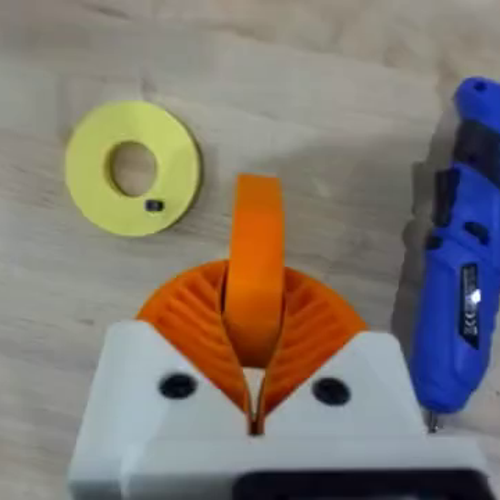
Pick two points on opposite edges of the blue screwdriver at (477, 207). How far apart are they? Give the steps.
Physical size ≈ 20.4 cm
Edges: (444, 413), (497, 83)
Apparent size = √((497 − 444)² + (413 − 83)²) = 334 px
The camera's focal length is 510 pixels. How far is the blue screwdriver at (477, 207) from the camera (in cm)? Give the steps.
Distance = focal length × physical size / apparent size = 510 × 20.4 / 334 = 31.1 cm
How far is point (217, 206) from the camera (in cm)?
35.2
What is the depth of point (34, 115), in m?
0.35
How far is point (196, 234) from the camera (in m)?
0.35
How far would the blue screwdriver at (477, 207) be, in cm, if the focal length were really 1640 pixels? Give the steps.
Distance = focal length × physical size / apparent size = 1640 × 20.4 / 334 = 100.2 cm
